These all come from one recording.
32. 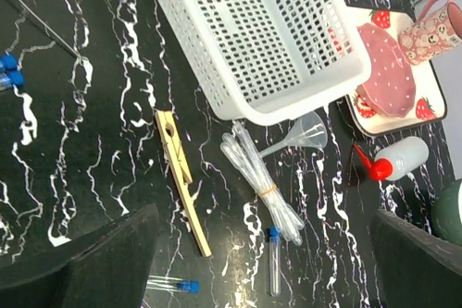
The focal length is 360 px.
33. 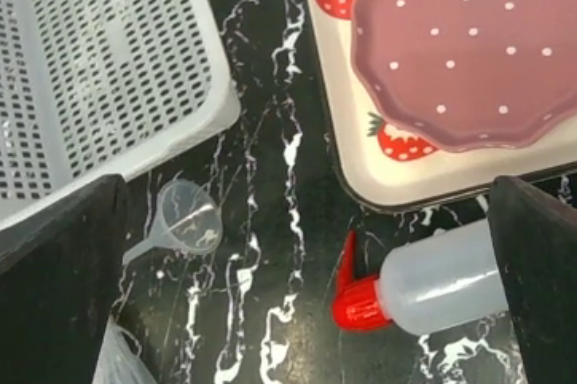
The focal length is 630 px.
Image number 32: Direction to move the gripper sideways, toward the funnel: right.
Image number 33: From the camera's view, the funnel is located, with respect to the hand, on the left.
